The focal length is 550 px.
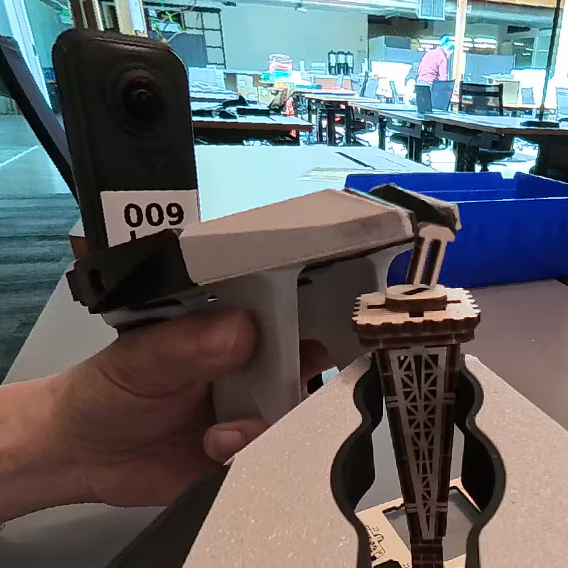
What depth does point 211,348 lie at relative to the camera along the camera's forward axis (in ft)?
0.540

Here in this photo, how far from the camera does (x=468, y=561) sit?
0.215ft

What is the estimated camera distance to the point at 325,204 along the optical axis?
13.5cm

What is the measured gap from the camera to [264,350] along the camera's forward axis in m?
0.160

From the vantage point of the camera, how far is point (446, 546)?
25.1 centimetres

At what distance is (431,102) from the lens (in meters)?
5.024

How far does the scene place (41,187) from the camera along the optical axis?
5549 mm

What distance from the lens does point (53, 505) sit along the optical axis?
25.4 centimetres
